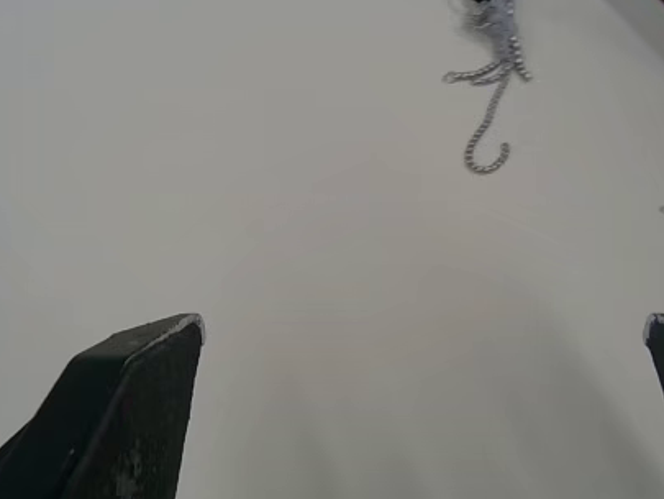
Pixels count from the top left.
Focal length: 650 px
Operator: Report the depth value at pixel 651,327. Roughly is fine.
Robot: Depth: 9 centimetres.
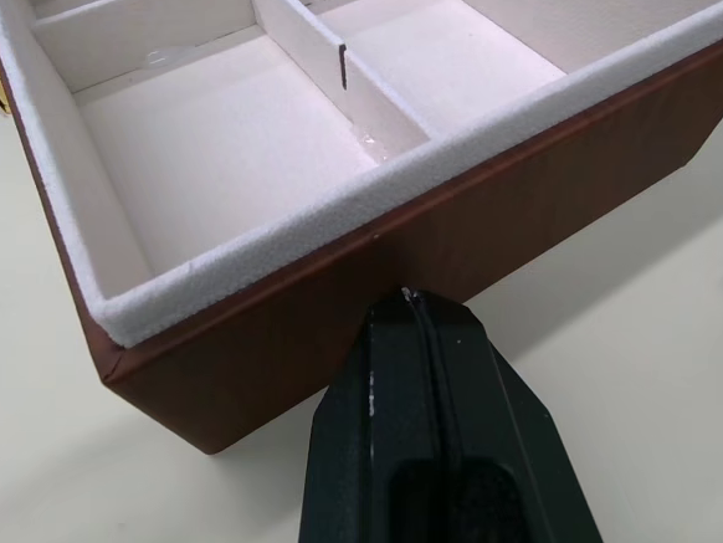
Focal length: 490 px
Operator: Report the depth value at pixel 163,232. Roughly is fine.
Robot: Depth: 15 centimetres.
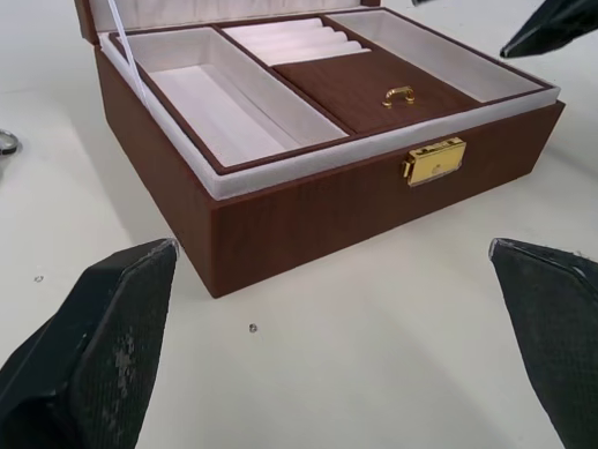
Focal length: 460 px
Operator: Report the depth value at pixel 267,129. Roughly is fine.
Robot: Depth: 26 centimetres.
